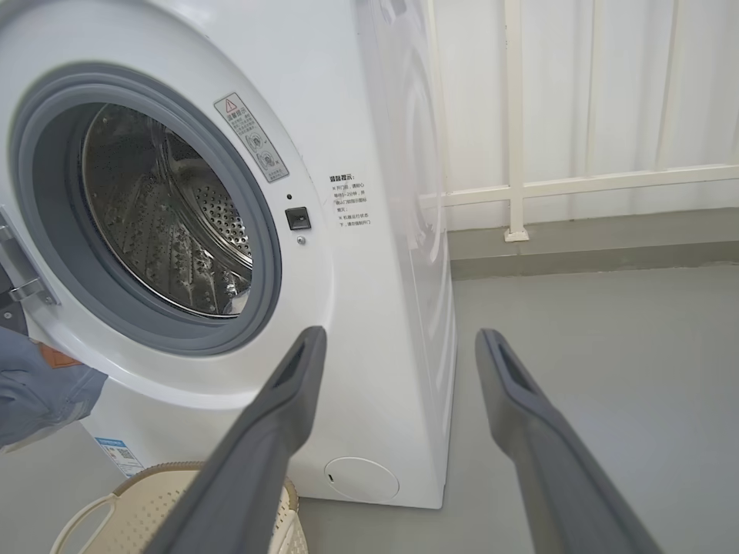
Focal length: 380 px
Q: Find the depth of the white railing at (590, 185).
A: 102 centimeters.
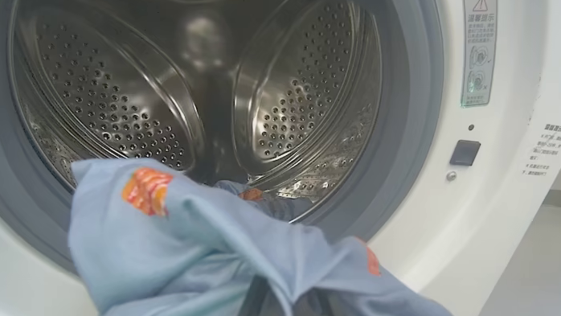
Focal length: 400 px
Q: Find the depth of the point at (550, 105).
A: 29 centimeters.
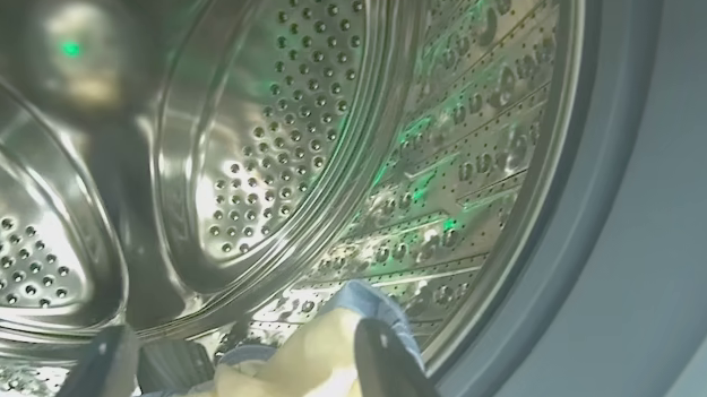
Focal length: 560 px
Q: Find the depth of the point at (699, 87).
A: 15 centimeters.
